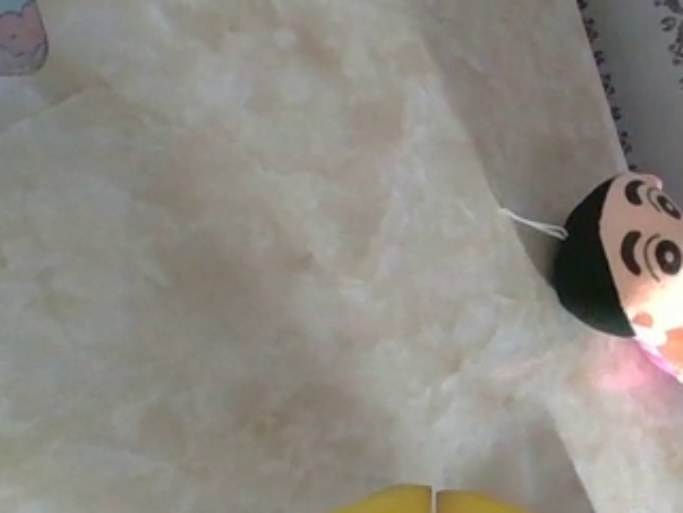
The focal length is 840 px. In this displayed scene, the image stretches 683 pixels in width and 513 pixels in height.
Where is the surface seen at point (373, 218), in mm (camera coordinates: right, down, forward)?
(19, -22, 480)

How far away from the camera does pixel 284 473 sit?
395mm

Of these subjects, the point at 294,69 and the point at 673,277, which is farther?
the point at 673,277

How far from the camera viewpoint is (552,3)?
69.7 centimetres

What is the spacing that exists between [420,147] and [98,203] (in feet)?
0.727

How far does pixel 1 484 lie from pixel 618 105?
0.656m

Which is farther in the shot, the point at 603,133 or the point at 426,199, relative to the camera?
the point at 603,133

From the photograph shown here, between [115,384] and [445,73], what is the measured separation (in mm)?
320

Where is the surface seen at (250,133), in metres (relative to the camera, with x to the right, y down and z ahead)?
(-0.046, -0.064, 0.437)

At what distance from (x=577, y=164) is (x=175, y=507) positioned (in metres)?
0.427

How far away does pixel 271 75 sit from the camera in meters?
0.459

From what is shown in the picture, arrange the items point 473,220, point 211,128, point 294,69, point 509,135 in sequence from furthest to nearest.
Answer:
1. point 509,135
2. point 473,220
3. point 294,69
4. point 211,128

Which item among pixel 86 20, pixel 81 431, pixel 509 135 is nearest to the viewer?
pixel 81 431

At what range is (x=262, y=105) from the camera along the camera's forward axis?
0.448m

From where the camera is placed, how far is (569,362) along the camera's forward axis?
567 mm

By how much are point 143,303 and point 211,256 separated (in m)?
0.043

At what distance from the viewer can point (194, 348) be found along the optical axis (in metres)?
0.383

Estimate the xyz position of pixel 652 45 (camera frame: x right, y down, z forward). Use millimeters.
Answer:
(294, -199, 761)

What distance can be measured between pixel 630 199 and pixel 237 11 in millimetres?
281

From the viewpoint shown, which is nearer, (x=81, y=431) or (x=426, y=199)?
(x=81, y=431)

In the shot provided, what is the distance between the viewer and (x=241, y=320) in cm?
40.3

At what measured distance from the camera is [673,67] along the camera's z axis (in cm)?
74.7

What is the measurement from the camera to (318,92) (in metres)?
0.478
